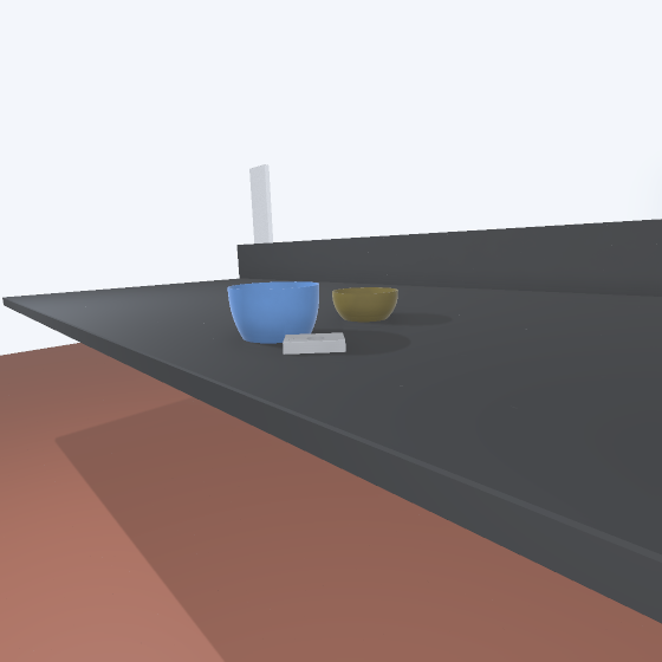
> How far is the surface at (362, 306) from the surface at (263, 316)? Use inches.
7.8 in
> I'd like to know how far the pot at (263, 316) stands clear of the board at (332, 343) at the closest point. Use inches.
0.5 in
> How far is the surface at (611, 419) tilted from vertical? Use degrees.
90°
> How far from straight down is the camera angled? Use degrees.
79°
